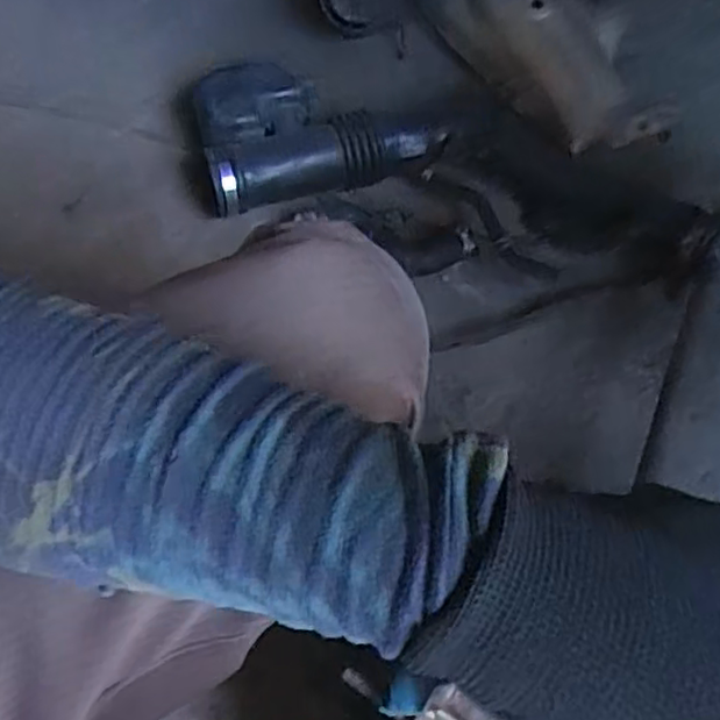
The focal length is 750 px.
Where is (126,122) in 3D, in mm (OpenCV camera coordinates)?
(-297, -302, 946)

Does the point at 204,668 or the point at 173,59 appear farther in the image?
the point at 173,59

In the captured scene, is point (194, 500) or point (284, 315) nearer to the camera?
point (194, 500)

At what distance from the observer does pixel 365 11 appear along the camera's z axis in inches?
36.98

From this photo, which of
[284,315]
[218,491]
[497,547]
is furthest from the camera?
[284,315]

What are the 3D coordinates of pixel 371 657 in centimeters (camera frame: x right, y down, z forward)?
(1.0, 26.1, 66.9)

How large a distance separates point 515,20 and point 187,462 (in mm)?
904

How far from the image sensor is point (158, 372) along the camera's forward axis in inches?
9.41

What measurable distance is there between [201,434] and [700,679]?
0.152 m

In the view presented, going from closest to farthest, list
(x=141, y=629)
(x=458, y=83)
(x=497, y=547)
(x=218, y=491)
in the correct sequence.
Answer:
(x=497, y=547)
(x=218, y=491)
(x=141, y=629)
(x=458, y=83)

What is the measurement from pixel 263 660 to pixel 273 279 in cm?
49.1

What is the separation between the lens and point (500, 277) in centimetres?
86.5

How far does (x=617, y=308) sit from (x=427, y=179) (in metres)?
0.260

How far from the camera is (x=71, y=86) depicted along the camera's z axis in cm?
97.0

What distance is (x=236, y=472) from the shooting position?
0.221m

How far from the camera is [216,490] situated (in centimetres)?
22.1

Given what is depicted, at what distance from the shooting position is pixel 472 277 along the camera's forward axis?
86.8 cm

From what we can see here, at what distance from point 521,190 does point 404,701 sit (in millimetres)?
676

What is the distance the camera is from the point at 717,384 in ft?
2.666

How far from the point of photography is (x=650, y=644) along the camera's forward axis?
0.200 metres

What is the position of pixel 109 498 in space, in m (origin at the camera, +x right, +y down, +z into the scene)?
(-0.076, 0.042, 0.228)

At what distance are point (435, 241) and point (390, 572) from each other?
2.299 ft
